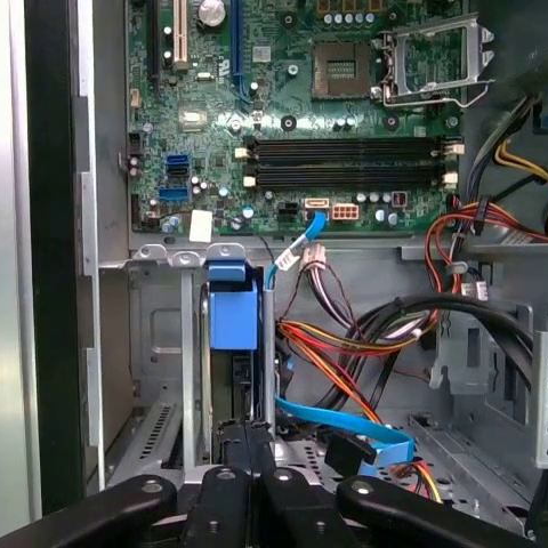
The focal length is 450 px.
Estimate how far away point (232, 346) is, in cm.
20.7
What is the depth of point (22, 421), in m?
0.383
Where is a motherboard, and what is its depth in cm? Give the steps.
Position in the image: (264, 125)
Endpoints: (128, 118), (460, 118)
Apparent span = 460 - 128 = 332 px
Real span ≈ 24.7 cm
Depth = focal length · real span / apparent span = 450 · 24.7 / 332 = 33.5 cm
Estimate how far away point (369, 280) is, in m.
0.353
